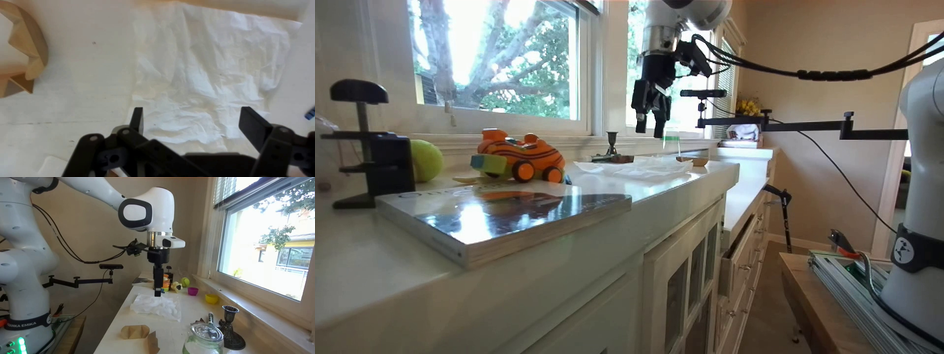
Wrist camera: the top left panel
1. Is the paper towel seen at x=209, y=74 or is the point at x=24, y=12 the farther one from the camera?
paper towel seen at x=209, y=74
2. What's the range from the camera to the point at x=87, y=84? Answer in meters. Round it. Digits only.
0.22
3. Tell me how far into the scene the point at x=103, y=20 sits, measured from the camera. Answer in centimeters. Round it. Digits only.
19
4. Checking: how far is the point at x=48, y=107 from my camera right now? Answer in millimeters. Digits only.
223
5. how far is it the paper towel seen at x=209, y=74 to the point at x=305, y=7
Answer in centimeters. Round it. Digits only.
13
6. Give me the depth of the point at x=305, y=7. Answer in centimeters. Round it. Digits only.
21
